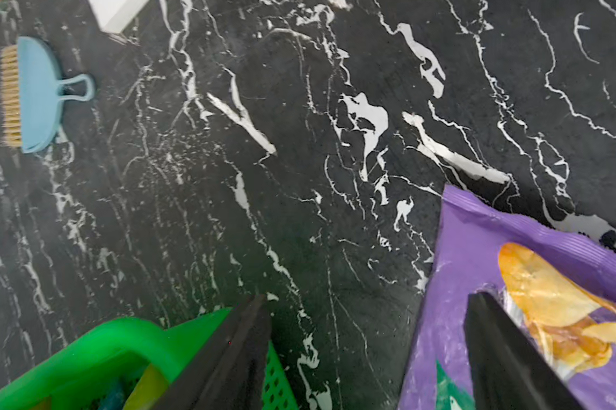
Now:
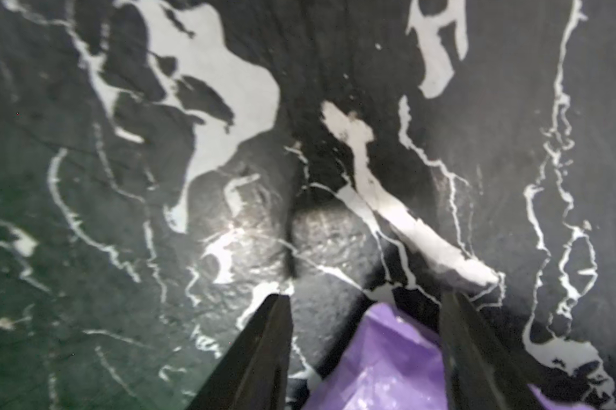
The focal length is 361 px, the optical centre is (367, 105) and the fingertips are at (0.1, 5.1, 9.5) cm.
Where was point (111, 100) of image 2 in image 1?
[339, 133]
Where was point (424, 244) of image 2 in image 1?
[462, 165]
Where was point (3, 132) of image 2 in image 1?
[312, 153]
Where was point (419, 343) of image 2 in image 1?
[477, 211]
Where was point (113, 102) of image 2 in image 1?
[340, 133]
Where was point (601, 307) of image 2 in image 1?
[585, 186]
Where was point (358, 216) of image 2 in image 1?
[429, 157]
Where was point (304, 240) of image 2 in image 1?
[411, 174]
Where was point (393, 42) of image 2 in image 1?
[418, 83]
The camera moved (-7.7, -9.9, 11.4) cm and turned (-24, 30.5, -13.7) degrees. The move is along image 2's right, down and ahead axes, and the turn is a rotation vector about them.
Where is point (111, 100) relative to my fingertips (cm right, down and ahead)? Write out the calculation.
Same point in image 1: (339, 133)
Lens distortion: small
With the camera's turn undone = (339, 133) rotated by (24, -30.5, 13.7) degrees = (117, -77)
Shift in y = -77 - 100 = -177 px
Pixels from centre = -77 - 105 = -182 px
Depth = (focal length · move down - pixels from centre · move ahead) / shift = (361 · (-9.9) - (-182) · 11.4) / (-177) = (-3573.9 - (-2074.8)) / (-177) = -1499.1 / (-177) = 8.5 cm
Right of the camera = (x - centre x) · depth / focal length = (111 - 367) · 8.5 / 361 = -6.0 cm
Down from the camera = (y - centre y) · depth / focal length = (100 - 105) · 8.5 / 361 = -0.1 cm
From the fingertips = (right, down, depth) - fingertips = (-6.0, -0.1, 8.5) - (0.1, 5.1, 9.5) = (-6.1, -5.2, -1.0) cm
Between the fingers? no
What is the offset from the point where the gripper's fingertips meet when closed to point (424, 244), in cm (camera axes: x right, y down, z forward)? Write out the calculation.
Same point in image 1: (462, 165)
Lens distortion: small
With the camera's turn undone = (462, 165) rotated by (24, -30.5, 13.7) degrees = (266, 6)
Shift in y = 6 - 244 = -238 px
Pixels from centre = 6 - 105 = -99 px
Depth = (focal length · move down - pixels from centre · move ahead) / shift = (361 · (-9.9) - (-99) · 11.4) / (-238) = (-3573.9 - (-1128.6)) / (-238) = -2445.3 / (-238) = 10.3 cm
Right of the camera ≈ 1.6 cm
Down from the camera ≈ 3.7 cm
From the fingertips = (right, down, depth) - fingertips = (1.6, 3.7, 10.3) - (0.1, 5.1, 9.5) = (1.5, -1.4, 0.8) cm
Between the fingers? maybe
